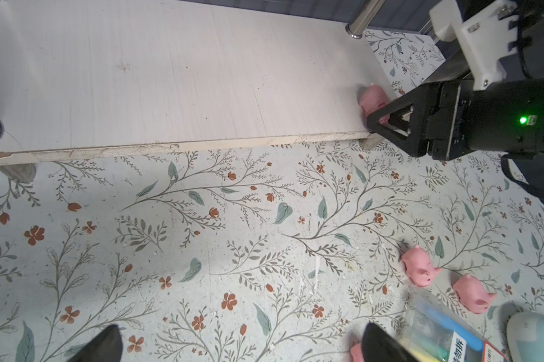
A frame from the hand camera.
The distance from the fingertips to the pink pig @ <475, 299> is 0.390 metres.
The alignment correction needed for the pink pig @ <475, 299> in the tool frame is 0.311 metres right and 0.166 metres down.
